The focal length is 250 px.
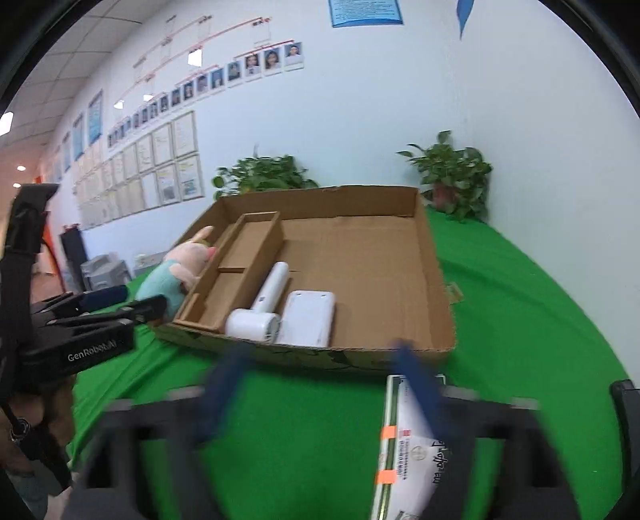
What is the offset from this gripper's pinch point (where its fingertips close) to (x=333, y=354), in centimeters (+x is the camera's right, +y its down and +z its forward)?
(1.3, 3.7, 10.5)

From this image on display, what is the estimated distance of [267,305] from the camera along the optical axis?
12.39 inches

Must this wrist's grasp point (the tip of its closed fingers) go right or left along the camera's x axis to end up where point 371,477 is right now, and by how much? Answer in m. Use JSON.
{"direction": "right", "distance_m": 0.043}

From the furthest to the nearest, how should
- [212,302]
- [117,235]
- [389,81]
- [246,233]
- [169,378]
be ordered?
[117,235]
[389,81]
[246,233]
[212,302]
[169,378]

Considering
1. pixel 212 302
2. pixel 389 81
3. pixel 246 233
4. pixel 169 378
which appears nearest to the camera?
pixel 169 378

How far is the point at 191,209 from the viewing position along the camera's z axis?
4.982ft

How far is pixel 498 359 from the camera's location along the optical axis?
0.747 feet

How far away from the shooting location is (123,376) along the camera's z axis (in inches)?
10.01

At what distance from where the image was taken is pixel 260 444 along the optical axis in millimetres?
190

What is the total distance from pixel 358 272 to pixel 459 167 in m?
0.849

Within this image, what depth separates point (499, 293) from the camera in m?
0.350

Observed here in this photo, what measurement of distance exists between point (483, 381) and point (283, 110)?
142.3 cm

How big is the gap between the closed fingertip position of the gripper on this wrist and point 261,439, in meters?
0.146

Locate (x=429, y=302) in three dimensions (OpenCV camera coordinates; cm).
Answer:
(14.7, 3.1, 30.3)

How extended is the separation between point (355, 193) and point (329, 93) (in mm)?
962

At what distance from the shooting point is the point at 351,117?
105.6 cm

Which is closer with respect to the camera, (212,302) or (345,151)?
(212,302)

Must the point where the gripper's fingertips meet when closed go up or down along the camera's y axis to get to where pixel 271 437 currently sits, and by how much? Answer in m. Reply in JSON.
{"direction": "down", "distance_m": 0.115}

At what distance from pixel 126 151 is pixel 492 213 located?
260.4 cm

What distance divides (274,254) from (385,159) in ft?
3.281

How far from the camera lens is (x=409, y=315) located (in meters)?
0.301

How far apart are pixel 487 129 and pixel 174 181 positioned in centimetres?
190.4

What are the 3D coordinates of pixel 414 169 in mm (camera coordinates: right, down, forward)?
(491, -570, 1114)

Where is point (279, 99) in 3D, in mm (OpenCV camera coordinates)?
(-220, -997, 1075)

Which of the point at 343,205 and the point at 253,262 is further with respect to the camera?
the point at 343,205

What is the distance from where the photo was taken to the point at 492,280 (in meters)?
0.392
